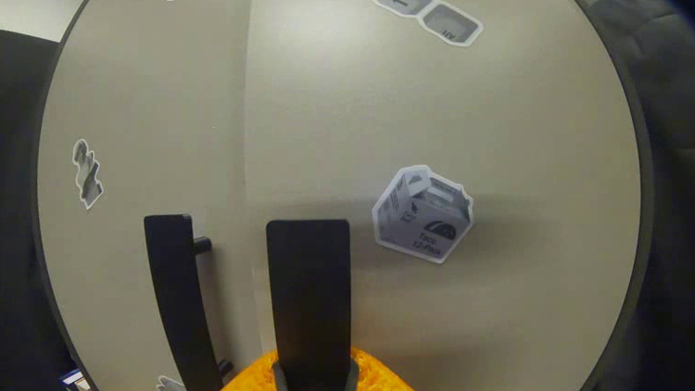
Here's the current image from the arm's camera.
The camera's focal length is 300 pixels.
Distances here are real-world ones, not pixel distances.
Going straight from point column 534, row 249 to point column 336, row 51 covers 0.17 m.
A straight line from point column 528, row 338 to point column 101, row 53 would be 0.44 m long.
The straight-line distance between point column 95, row 286 and point column 273, row 31 is 0.27 m.
Point column 534, row 249 sits 0.15 m from the camera.
Looking through the camera, point column 528, row 338 is about 0.15 m away.
From the lens, point column 336, row 51 is about 0.15 m away.
